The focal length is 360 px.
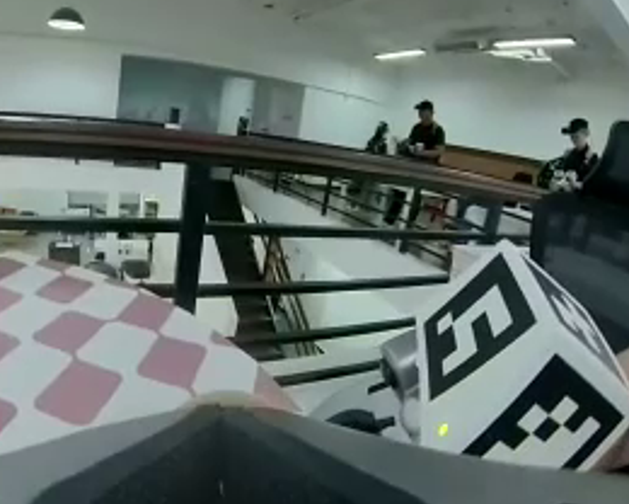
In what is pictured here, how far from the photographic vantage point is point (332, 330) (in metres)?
1.292

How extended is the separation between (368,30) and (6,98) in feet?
22.263

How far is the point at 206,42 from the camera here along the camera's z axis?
19.128 feet

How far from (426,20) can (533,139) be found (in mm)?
2558

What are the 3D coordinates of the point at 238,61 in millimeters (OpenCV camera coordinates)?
(-1317, -3612, 6344)

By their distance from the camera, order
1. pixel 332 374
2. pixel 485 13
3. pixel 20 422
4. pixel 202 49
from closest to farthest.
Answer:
pixel 20 422 → pixel 332 374 → pixel 485 13 → pixel 202 49

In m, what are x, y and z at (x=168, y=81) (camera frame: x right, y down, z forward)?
(-2.588, -3.180, 5.970)

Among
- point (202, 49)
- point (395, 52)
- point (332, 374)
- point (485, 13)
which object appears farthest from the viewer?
point (395, 52)

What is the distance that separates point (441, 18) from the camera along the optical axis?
538.2 centimetres

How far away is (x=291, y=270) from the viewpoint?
18.253ft

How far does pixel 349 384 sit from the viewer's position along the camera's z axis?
137.7cm

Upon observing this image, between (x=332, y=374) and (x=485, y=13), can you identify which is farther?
(x=485, y=13)

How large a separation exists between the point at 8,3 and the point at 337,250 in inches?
244.79

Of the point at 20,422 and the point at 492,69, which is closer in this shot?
the point at 20,422

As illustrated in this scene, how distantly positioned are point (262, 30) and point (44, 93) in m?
4.178

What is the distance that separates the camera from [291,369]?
1339mm

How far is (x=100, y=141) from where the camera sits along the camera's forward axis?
0.679 m

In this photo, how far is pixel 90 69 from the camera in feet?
16.377

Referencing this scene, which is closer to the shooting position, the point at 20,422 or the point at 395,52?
the point at 20,422

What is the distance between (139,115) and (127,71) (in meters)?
0.836

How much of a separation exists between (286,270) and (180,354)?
518.3 centimetres

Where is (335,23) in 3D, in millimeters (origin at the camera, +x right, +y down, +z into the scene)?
(567, -4339, 6435)

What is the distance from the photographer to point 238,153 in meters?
0.863
